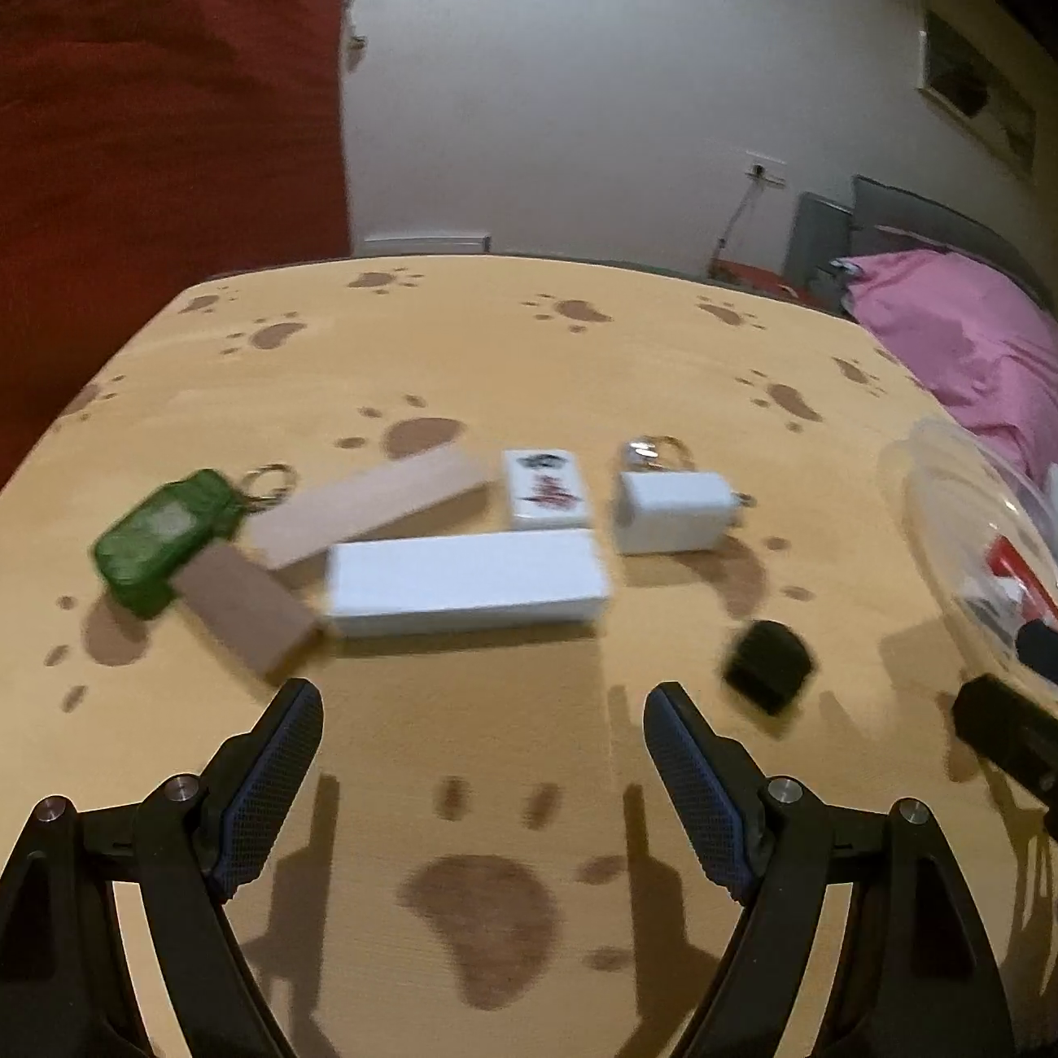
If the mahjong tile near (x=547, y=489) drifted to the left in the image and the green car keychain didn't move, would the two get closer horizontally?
yes
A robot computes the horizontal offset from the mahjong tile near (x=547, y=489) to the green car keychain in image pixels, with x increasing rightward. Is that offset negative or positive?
negative
